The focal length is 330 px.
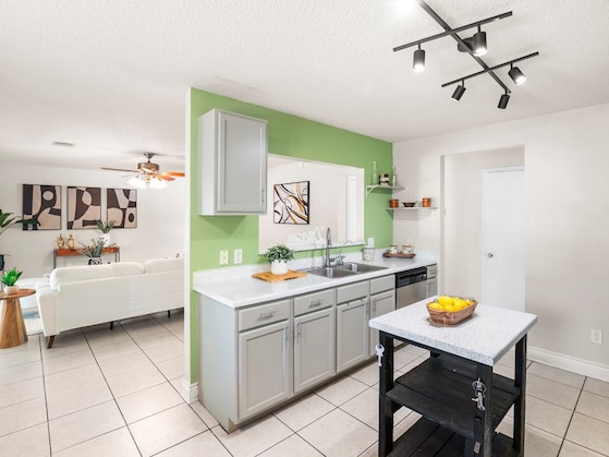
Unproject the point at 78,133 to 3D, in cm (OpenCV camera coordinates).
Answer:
(-270, -114, 398)

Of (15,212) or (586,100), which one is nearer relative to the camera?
(586,100)

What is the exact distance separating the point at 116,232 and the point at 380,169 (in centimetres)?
585

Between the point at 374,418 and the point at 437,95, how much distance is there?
100 inches

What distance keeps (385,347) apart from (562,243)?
2449 mm

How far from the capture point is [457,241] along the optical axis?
429cm

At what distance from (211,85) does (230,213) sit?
3.25 ft

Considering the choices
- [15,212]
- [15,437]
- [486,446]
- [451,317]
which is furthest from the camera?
[15,212]

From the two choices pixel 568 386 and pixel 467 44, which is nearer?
pixel 467 44

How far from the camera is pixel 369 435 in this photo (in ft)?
7.08

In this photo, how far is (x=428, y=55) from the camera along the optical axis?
6.59 ft

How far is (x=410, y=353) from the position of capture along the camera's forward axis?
3434 millimetres

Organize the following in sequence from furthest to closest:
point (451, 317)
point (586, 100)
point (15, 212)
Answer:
point (15, 212) > point (586, 100) > point (451, 317)

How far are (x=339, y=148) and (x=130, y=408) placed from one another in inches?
121

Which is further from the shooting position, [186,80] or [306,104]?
[306,104]

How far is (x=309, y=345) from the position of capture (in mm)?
2556

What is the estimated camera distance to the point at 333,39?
72.7 inches

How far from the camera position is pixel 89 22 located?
5.59ft

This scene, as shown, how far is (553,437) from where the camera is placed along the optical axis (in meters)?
2.10

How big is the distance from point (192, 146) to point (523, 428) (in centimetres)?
283

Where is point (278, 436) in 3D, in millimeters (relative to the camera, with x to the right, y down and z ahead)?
(-169, 1365, 2155)

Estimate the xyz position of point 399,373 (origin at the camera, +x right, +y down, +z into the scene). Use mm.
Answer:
(881, 1341, 3010)

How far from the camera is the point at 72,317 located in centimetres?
368
